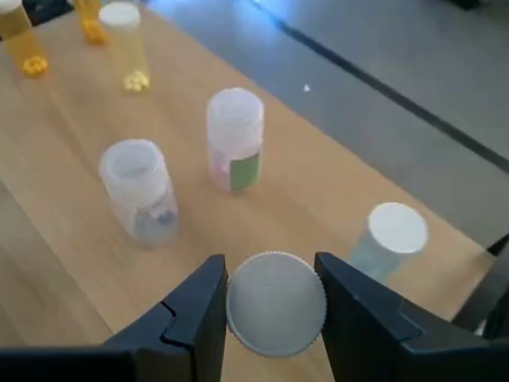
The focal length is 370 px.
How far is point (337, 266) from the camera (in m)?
0.095
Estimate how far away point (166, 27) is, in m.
0.335
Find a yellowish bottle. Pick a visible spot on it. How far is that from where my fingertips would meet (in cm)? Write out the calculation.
Where the fingertips would meet: pixel (275, 269), depth ≈ 10.9 cm
Yellowish bottle: pixel (15, 26), depth ≈ 26.4 cm
Ahead = object depth - fingertip depth = 26.4 - 10.9 = 15.5 cm
Right of the fingertips ≈ -17.2 cm
Down from the fingertips ≈ -14.8 cm
Distance = √(ahead² + right² + down²) = √(15.5² + (-17.2)² + (-14.8)²) = 27.5 cm
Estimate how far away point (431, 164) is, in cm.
155.2
